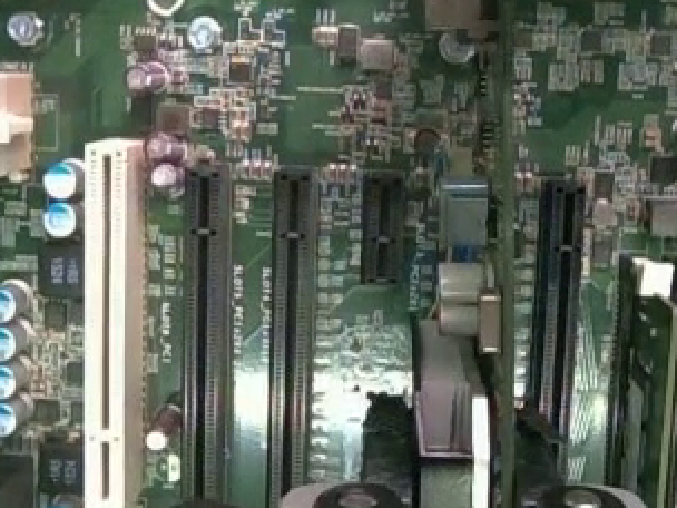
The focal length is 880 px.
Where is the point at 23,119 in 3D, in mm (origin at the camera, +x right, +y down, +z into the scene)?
(-70, -30, 200)

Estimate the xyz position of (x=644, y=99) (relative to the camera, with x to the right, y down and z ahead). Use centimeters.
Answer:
(7.0, -3.5, 19.4)

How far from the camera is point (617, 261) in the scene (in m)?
0.20

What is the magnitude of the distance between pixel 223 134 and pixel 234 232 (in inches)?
0.91

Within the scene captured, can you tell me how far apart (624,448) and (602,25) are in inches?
3.92

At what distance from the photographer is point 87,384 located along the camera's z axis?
0.21 m

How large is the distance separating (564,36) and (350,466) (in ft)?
0.37

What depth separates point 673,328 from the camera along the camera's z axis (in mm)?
176

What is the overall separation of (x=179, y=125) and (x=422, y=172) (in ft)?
0.19

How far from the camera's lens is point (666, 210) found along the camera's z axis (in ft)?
0.64

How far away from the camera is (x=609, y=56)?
0.19m

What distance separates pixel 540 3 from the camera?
0.19m

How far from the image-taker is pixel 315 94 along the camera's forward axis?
0.20 metres

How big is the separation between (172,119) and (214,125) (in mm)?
10

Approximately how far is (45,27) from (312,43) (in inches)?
2.44

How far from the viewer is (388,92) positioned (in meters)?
0.20

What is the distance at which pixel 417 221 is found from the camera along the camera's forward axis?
0.20 m

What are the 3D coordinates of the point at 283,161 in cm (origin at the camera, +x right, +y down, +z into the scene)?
(-1.2, -2.2, 20.5)
